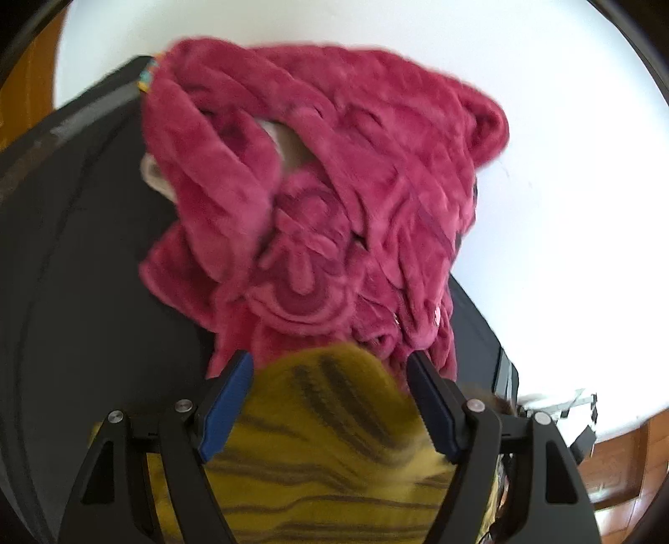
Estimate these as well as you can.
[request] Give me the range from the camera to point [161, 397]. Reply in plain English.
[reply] I'd estimate 14.7 centimetres.
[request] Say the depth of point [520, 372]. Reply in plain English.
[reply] 62.2 centimetres from the camera.
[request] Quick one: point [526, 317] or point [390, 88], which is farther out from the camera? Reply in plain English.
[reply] Point [526, 317], it's more distant.
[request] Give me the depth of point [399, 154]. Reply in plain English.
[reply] 18.5 centimetres or so.
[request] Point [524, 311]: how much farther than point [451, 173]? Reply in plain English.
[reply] Point [524, 311] is 24.8 centimetres farther back.
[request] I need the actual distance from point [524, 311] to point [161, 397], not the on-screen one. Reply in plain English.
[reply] Close to 64.0 centimetres.
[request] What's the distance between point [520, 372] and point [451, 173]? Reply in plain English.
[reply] Estimated: 75.2 centimetres.
